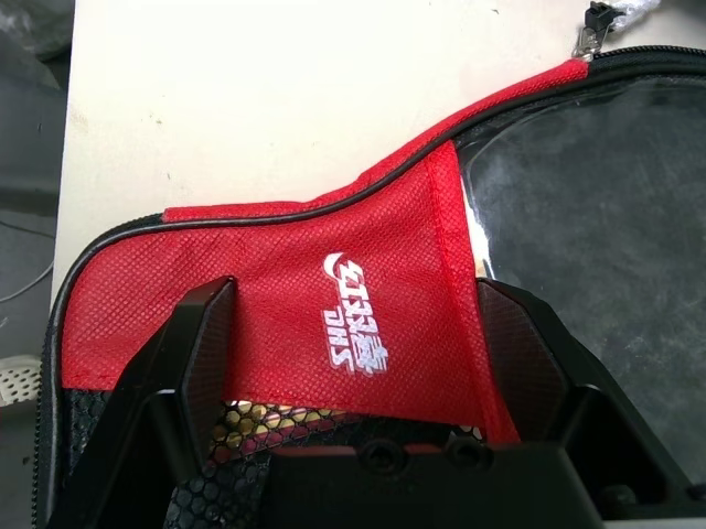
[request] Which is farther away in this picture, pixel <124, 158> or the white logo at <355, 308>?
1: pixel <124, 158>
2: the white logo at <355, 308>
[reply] 1
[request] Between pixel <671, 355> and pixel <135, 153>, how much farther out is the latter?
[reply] 20 mm
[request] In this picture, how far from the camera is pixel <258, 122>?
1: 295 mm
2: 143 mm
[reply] 2
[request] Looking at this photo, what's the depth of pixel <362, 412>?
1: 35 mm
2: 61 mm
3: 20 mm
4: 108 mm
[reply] 4
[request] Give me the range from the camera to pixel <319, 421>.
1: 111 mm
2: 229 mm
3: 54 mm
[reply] 1
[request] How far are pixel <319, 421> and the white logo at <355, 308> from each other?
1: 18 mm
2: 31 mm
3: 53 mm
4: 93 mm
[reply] 2
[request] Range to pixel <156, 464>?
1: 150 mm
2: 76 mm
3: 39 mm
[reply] 2
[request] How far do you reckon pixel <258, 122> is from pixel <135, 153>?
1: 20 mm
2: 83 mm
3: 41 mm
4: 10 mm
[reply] 3
